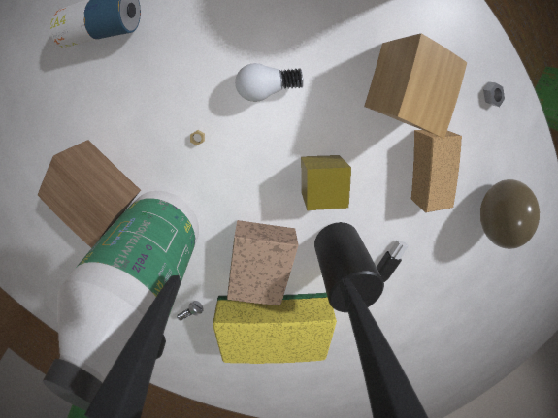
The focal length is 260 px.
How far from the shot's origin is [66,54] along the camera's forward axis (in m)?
0.135

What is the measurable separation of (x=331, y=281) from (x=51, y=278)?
33.7cm

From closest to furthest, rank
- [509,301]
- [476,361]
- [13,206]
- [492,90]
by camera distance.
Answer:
[492,90] → [13,206] → [509,301] → [476,361]

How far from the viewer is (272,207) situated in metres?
0.208

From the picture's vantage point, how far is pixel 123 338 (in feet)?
0.317

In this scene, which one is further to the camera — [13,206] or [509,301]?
[509,301]

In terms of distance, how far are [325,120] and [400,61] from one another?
0.069 meters

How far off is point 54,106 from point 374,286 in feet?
0.957

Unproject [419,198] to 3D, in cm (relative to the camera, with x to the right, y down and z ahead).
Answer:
(11.6, -0.9, 19.5)

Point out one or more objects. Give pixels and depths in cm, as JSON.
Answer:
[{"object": "sponge", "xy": [275, 330], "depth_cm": 22.2}, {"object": "cube", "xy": [325, 182], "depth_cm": 16.9}, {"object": "cylinder", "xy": [346, 263], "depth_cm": 17.0}, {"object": "nut", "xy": [195, 142], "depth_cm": 17.8}, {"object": "block", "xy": [416, 82], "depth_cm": 11.9}, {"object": "box", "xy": [261, 262], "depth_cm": 20.0}]

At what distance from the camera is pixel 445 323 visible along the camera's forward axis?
308 millimetres

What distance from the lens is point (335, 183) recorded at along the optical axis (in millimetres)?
170

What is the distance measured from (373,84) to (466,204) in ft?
0.511

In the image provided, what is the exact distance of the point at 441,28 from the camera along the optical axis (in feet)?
0.477

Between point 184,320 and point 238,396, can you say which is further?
point 238,396

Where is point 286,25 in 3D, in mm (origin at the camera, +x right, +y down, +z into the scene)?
(7, -123, 147)

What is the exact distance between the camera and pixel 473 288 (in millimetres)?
279

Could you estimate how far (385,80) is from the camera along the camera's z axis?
5.72 inches
